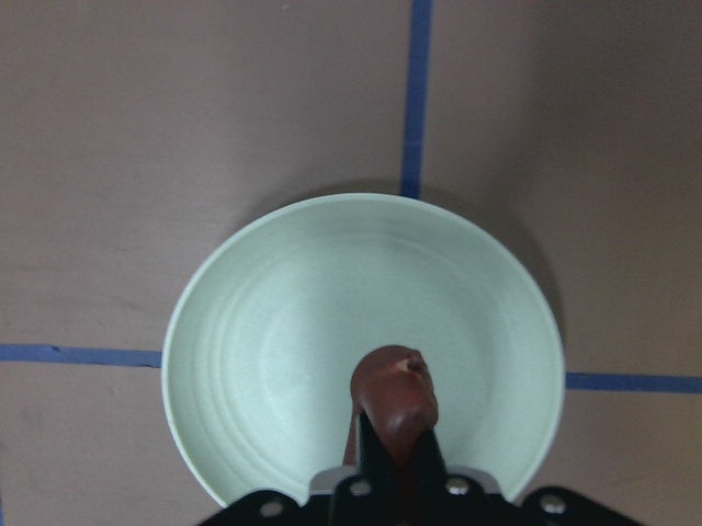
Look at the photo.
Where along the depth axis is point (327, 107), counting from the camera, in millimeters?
About 246 millimeters

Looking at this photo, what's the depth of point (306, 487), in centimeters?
About 28.9 centimeters

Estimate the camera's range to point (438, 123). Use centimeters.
About 24.6 centimeters

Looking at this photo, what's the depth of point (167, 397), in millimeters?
About 256 millimeters

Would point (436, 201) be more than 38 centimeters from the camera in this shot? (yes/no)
No

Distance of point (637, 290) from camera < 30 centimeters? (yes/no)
Yes

